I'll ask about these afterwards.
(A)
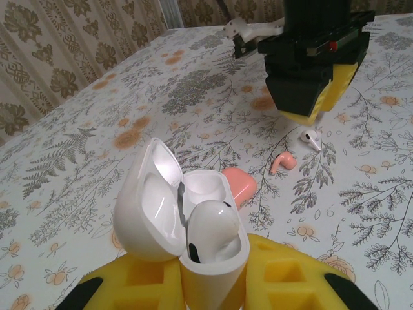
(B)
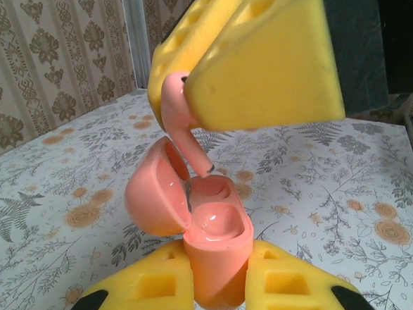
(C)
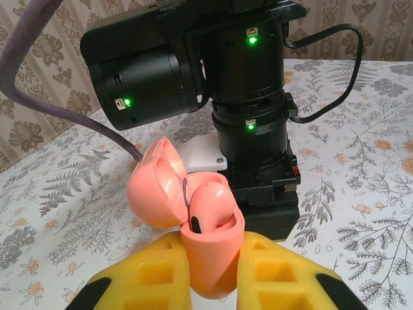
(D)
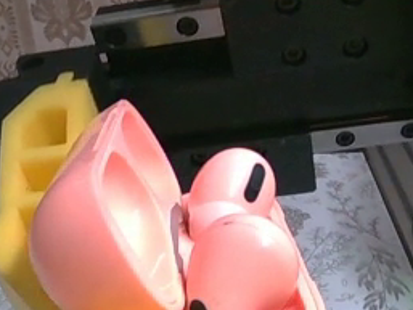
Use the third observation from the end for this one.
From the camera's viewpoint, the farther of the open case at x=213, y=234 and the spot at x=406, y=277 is the spot at x=406, y=277.
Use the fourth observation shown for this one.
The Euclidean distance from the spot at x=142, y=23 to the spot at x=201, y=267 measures 9.9cm.
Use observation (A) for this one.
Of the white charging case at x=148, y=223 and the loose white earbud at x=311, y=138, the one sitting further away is the loose white earbud.
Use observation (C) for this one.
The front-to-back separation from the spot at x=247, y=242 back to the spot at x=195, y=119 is 43.1cm.
